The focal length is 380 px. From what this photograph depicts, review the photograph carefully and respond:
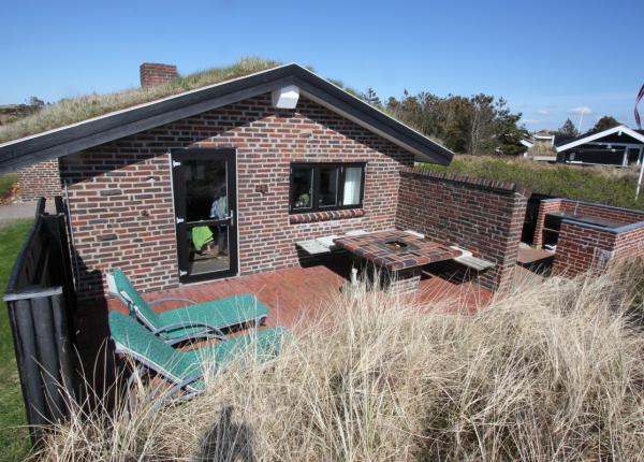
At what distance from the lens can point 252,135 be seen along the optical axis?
5820mm

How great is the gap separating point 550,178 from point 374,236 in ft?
45.8

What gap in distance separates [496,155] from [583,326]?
39859mm

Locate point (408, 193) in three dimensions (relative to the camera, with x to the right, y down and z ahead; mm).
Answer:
(1706, -731, 7465)

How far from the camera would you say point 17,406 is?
130 inches

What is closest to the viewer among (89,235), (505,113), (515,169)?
(89,235)

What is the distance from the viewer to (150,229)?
5383 millimetres

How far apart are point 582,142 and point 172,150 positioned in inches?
1335

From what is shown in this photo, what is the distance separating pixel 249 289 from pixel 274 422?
347cm

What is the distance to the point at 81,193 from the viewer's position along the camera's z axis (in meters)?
4.84

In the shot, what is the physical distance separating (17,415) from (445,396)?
3513 millimetres

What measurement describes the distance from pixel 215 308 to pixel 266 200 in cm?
232

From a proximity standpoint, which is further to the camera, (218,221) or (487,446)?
(218,221)

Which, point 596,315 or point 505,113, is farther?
point 505,113

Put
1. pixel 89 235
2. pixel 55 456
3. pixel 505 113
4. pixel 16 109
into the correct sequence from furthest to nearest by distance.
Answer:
pixel 505 113 → pixel 16 109 → pixel 89 235 → pixel 55 456

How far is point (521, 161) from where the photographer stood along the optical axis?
29.0m

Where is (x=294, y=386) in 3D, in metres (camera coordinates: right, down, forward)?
(-0.19, 1.09, 2.66)

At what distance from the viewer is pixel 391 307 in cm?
366

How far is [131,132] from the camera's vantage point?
4680 mm

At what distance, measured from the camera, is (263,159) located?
601 centimetres

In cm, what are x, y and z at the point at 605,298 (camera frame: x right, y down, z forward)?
(336, 79, 447)

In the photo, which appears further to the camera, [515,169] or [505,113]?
[505,113]

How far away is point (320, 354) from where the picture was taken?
119 inches
